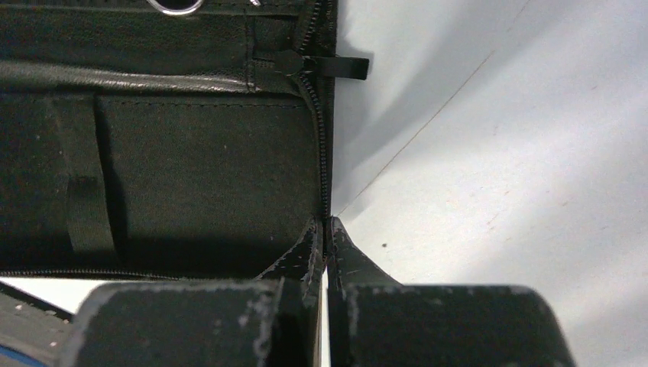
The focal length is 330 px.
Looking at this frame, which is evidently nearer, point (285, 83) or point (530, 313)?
point (530, 313)

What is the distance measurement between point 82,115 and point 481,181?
18.5 centimetres

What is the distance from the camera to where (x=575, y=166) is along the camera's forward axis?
16.0 cm

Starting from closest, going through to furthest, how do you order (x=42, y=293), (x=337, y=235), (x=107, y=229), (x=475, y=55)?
(x=337, y=235) → (x=475, y=55) → (x=107, y=229) → (x=42, y=293)

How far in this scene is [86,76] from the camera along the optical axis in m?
0.132

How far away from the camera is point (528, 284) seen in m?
0.200

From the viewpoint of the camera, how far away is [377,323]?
3.2 cm

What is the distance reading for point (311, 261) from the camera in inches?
3.58

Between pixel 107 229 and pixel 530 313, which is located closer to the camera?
pixel 530 313

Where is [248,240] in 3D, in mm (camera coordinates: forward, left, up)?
(167, 40, -28)

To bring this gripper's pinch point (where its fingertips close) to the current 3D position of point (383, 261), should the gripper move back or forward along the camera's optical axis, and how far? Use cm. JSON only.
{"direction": "forward", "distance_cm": 4.2}

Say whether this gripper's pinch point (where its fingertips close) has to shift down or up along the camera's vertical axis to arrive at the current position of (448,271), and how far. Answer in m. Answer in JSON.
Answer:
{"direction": "down", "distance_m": 0.035}

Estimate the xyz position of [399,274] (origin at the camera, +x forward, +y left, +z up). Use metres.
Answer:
(0.197, -0.044, -0.054)

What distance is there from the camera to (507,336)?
31 millimetres

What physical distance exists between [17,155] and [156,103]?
0.072 m

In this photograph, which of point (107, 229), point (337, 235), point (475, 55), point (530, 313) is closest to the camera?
point (530, 313)

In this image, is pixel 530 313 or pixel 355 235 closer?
pixel 530 313

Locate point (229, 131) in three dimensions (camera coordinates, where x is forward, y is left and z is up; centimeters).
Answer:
(14.4, 4.3, 2.4)

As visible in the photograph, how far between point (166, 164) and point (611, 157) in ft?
0.693

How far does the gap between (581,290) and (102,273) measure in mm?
278

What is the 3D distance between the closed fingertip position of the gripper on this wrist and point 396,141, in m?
0.051

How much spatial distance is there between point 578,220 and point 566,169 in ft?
0.118

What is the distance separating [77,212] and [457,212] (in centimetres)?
19.0

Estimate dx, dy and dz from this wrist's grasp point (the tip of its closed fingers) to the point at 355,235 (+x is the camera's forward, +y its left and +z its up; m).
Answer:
(0.033, -0.017, -0.011)

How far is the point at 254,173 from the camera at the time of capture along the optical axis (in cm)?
15.3

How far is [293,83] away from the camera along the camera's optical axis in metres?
0.137

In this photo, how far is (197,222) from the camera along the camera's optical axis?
0.527 ft
